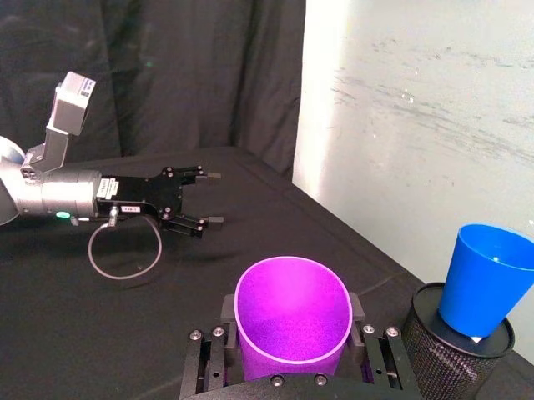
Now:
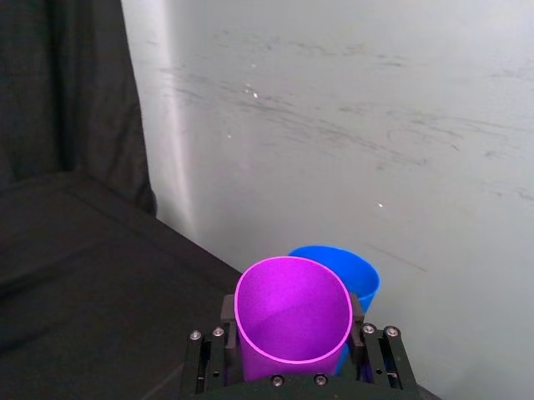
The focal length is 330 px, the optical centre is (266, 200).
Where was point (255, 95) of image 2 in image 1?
[411, 100]
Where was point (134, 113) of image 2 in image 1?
[294, 106]
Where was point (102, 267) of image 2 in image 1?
[267, 221]
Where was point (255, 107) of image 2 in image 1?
[409, 112]
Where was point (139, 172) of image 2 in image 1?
[287, 157]
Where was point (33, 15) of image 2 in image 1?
[241, 21]
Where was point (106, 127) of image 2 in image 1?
[269, 114]
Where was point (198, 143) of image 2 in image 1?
[341, 139]
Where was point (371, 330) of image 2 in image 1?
on the gripper
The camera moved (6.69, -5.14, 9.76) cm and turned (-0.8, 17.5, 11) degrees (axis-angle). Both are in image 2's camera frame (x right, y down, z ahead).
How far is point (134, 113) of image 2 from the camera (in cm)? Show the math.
In image 1: (294, 106)
Lens distortion: small
With the camera's turn undone = (294, 106) rotated by (0.8, -17.5, -11) degrees = (173, 104)
Disparity in x = 173 - 134 = 39 px
Pixels from centre = 173 - 266 = -93 px
Depth = (focal length * move right - pixels from centre * move ahead) / disparity = (330 * 6.69 - (-93) * 9.76) / 39 = (2207.7 - (-907.68)) / 39 = 3115.38 / 39 = 79.9 cm
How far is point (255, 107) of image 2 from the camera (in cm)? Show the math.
In image 1: (409, 112)
Lens distortion: small
With the camera's turn undone = (409, 112) rotated by (0.8, -17.5, -11) degrees = (283, 99)
Disparity in x = 283 - 255 = 28 px
Pixels from centre = 283 - 266 = 17 px
Depth = (focal length * move right - pixels from centre * move ahead) / disparity = (330 * 6.69 - 17 * 9.76) / 28 = (2207.7 - 165.92) / 28 = 2041.78 / 28 = 72.9 cm
